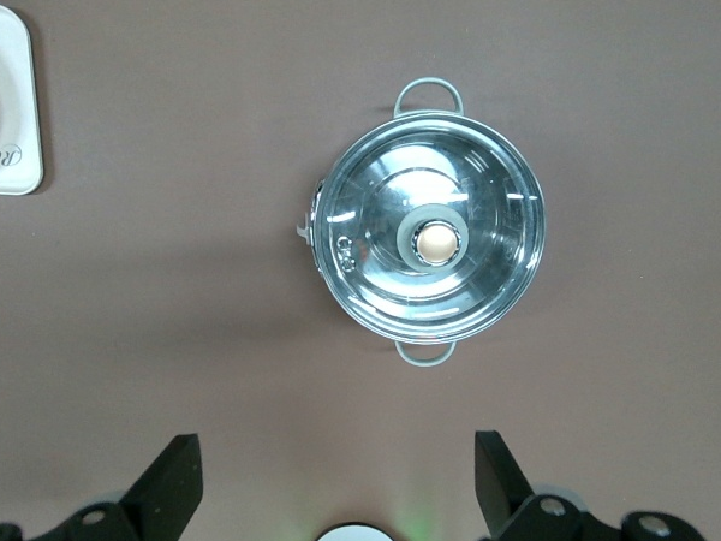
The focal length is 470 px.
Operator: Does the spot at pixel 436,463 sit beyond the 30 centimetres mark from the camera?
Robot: yes
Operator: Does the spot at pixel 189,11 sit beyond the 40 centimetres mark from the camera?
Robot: yes
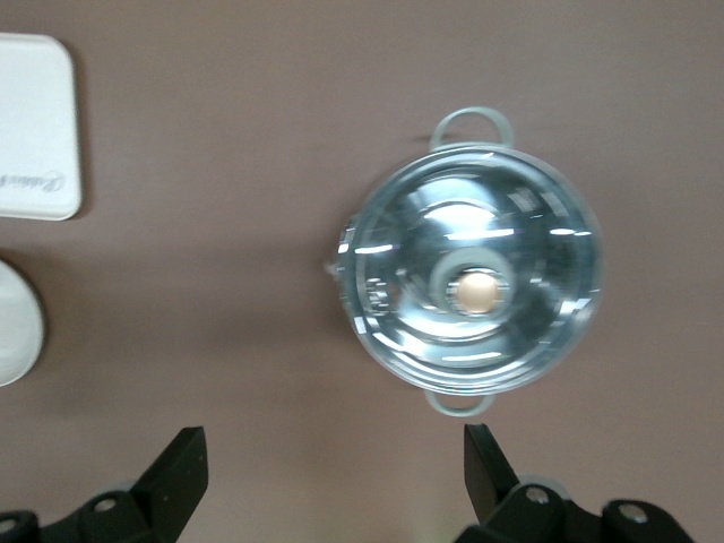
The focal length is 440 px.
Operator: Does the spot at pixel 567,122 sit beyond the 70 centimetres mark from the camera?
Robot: no
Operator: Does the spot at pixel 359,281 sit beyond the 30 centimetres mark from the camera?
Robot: yes
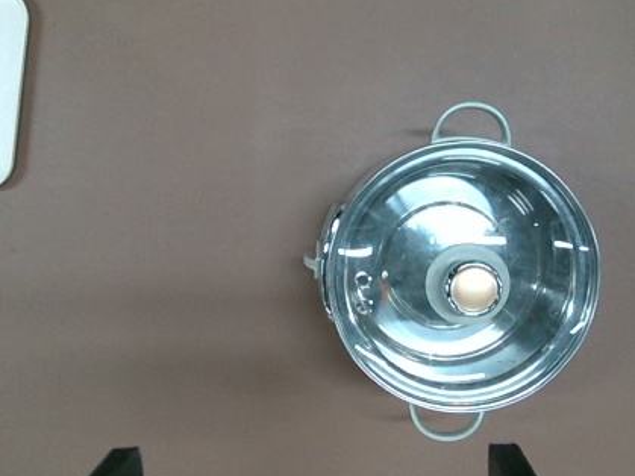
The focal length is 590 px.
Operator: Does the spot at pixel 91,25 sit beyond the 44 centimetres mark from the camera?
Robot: yes
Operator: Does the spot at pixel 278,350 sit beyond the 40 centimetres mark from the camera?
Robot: yes
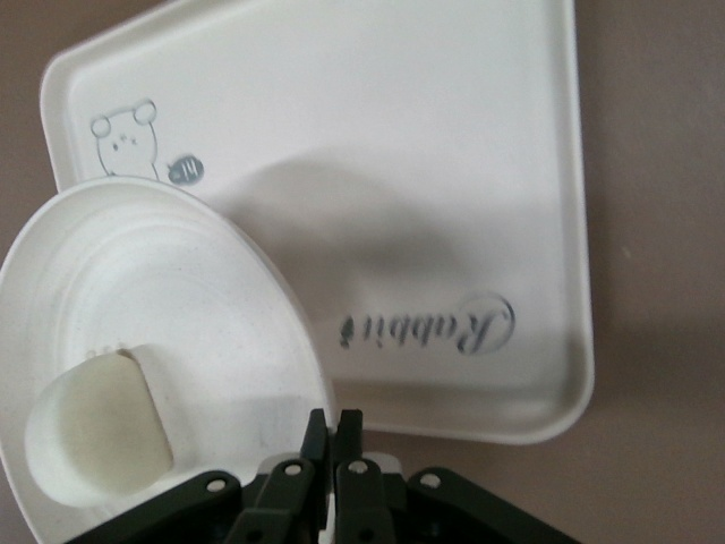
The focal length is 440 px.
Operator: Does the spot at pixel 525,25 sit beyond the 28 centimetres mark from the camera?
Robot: no
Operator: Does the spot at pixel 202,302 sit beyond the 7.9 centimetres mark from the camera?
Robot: yes
